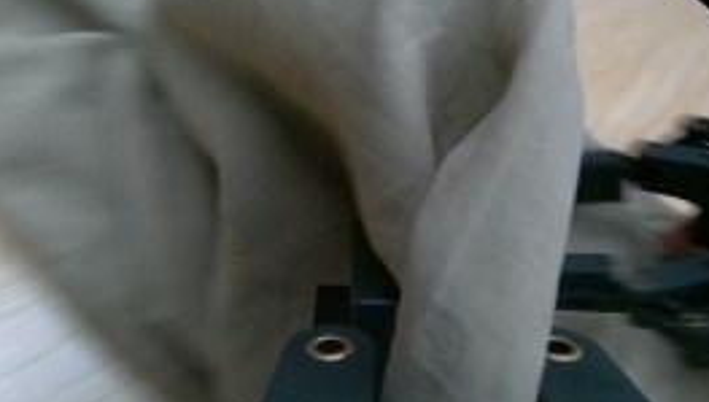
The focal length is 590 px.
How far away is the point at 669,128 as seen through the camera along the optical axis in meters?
0.34

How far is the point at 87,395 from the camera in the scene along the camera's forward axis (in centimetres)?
16.1

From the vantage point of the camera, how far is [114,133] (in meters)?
0.21

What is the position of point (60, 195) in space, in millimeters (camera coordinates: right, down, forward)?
(-97, -2, 192)

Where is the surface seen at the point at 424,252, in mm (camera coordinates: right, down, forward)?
(9, 7, 77)

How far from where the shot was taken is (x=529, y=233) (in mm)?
75

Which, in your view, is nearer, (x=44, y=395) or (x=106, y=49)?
(x=44, y=395)

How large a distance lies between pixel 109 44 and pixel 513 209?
198 mm

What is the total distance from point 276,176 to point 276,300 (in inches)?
1.45

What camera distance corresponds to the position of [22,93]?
0.21 metres

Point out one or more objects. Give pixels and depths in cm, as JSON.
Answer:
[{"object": "cloth", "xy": [467, 168], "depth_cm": 8.1}]

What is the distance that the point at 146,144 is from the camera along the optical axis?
8.11 inches

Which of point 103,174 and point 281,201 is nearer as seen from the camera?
point 281,201

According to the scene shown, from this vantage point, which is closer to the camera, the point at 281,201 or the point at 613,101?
the point at 281,201

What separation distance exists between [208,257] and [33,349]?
0.06m

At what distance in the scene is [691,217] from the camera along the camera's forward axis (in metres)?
0.24

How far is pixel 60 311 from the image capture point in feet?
0.56

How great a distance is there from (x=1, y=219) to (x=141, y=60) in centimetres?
7.8
